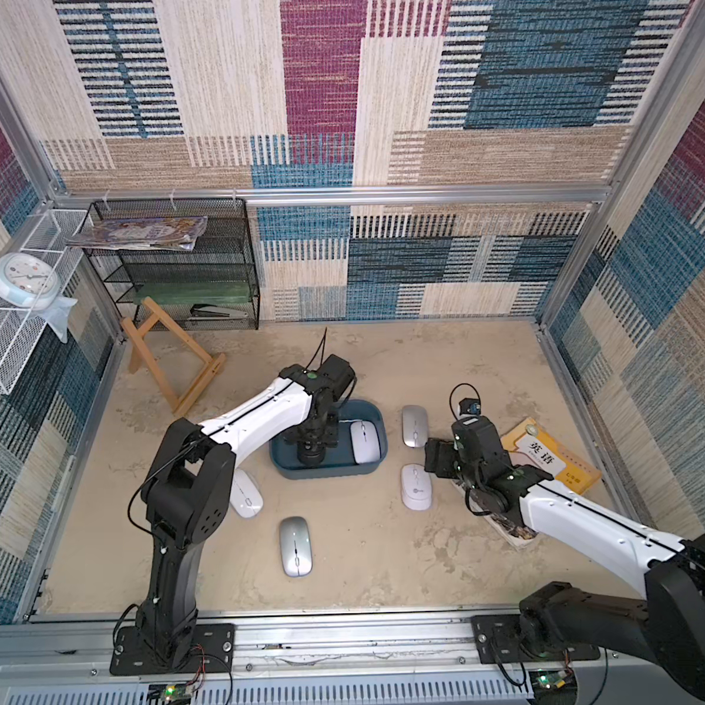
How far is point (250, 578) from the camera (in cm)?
82.2
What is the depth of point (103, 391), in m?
1.158
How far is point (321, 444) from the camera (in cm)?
84.3
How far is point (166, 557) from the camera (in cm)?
56.3
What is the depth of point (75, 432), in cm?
104.9
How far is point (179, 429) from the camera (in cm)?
53.5
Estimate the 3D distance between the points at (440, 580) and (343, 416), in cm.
38.1
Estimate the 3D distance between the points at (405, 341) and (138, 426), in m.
0.697
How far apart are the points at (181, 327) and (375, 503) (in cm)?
57.1
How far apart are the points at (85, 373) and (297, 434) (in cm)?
59.9
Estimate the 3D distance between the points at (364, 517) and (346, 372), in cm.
31.5
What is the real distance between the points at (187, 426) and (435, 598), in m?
0.568
